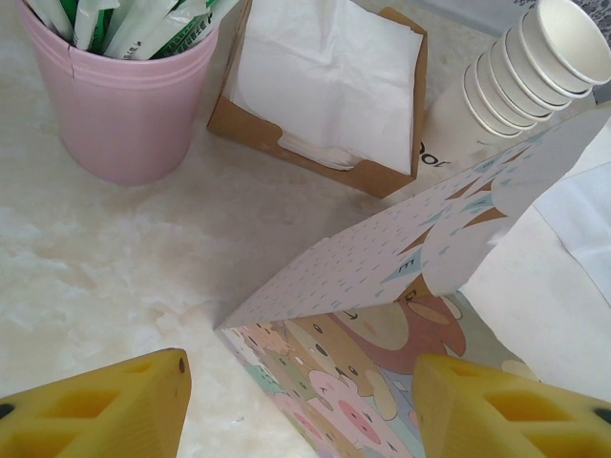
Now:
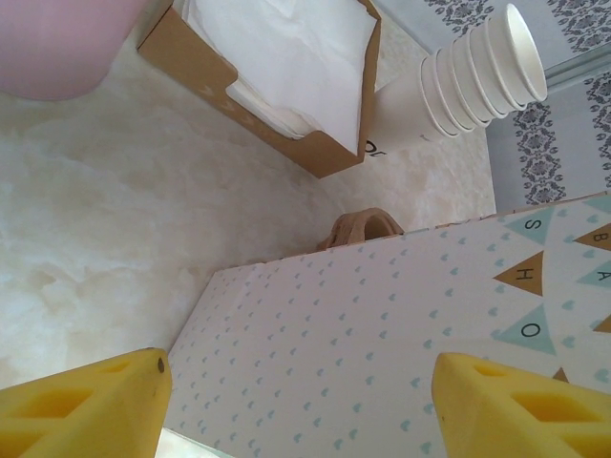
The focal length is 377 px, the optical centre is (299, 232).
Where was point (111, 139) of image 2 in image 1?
[194, 202]
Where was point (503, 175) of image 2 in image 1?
out of view
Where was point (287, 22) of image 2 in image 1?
[327, 69]
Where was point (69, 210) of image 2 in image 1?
[169, 261]
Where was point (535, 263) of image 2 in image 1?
moved
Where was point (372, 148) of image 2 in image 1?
[434, 160]
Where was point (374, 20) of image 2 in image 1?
[420, 36]
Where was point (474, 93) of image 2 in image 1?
[520, 94]
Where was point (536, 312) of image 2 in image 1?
moved
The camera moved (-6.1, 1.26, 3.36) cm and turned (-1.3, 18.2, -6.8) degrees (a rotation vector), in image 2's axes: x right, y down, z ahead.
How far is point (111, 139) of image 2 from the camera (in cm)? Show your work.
In image 1: (194, 202)
Lens distortion: small
Corrected for the turn = (194, 202) rotated by (1.3, -18.2, 6.8) degrees = (53, 166)
Shift in x = 53 − 111 = -58 px
Pixels from centre = 53 − 299 = -246 px
Depth = (focal length × move right − pixels from centre × move ahead) / shift = (377 × (-6.1) − (-246) × 3.36) / (-58) = (-2299.7 − (-826.56)) / (-58) = -1473.14 / (-58) = 25.4 cm
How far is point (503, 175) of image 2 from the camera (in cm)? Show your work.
In image 1: out of view, so can't triangulate
Depth by eye ≈ 81.3 cm
